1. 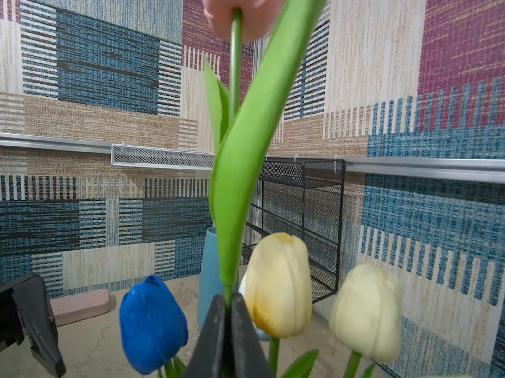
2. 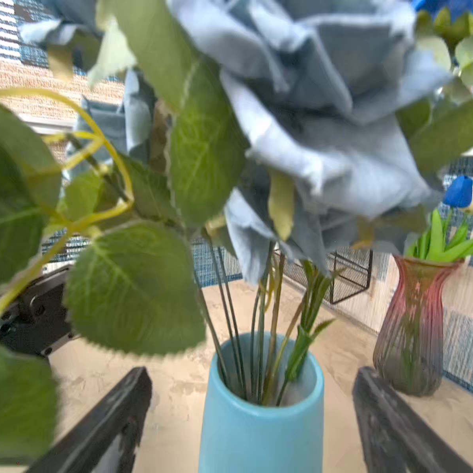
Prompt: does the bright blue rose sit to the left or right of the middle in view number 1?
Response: left

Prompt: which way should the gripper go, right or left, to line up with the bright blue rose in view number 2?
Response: right

